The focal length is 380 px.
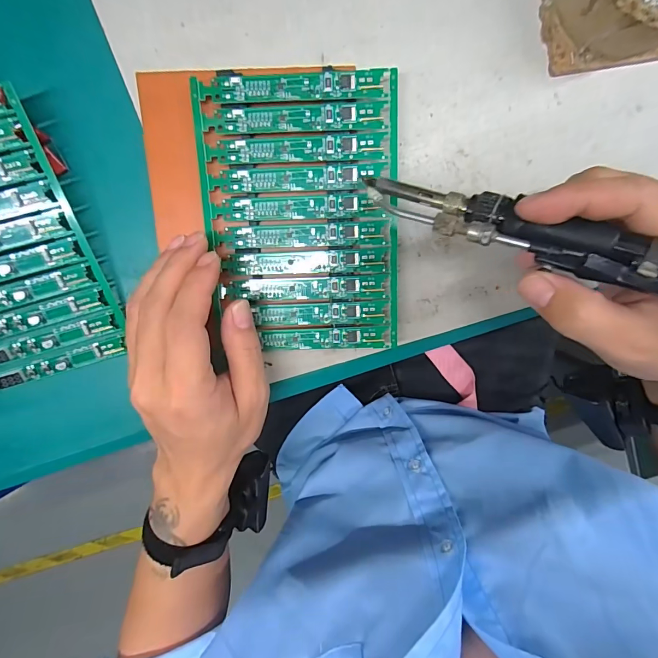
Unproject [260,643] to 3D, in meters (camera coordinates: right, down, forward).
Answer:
(-0.043, 0.199, 0.240)

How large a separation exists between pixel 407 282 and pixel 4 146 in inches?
9.94

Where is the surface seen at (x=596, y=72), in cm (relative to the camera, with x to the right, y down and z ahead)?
(16.5, -15.8, 23.6)

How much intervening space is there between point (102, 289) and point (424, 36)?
0.843 ft

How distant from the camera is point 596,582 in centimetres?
21.4

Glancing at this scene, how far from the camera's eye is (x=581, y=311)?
0.168 m

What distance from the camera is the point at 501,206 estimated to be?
0.184 meters

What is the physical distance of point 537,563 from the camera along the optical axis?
0.236 metres

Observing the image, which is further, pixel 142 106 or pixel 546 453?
pixel 546 453

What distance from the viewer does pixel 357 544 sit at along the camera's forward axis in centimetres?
30.8

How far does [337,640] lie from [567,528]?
16.7cm

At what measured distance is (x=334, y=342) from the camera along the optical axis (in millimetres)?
258

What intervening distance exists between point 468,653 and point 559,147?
11.98 inches

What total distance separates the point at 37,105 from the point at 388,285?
24.4 cm

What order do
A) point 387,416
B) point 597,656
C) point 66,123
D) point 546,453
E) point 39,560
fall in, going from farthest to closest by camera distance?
point 39,560
point 387,416
point 546,453
point 66,123
point 597,656

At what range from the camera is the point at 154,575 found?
293mm

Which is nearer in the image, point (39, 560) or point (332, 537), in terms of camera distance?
point (332, 537)

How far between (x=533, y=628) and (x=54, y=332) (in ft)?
1.110

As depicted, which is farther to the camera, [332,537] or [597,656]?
[332,537]

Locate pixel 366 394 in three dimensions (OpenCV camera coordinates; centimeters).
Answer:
(4.8, 8.2, 47.3)

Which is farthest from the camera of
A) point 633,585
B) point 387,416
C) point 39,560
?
point 39,560

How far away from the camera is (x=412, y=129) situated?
245mm

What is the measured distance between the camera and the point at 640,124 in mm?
243
